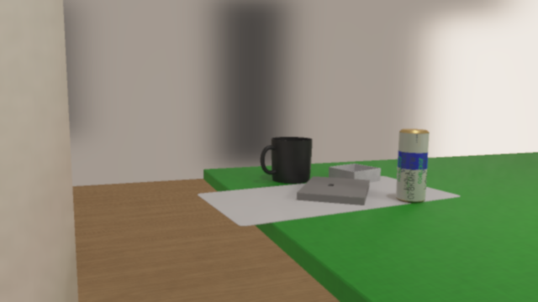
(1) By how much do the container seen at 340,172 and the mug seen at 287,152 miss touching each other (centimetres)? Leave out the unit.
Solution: 4.3
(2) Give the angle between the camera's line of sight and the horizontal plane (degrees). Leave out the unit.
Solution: 8
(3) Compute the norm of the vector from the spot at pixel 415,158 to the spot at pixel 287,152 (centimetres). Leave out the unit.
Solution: 27.9
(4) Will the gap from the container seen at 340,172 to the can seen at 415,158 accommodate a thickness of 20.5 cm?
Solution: no
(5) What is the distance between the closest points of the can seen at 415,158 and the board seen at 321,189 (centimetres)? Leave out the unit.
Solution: 5.4
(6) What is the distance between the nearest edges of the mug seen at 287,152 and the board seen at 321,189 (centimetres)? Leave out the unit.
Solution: 1.3
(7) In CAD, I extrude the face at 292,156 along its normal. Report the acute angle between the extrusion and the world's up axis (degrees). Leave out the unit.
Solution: 88
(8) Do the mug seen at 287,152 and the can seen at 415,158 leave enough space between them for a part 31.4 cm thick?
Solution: no
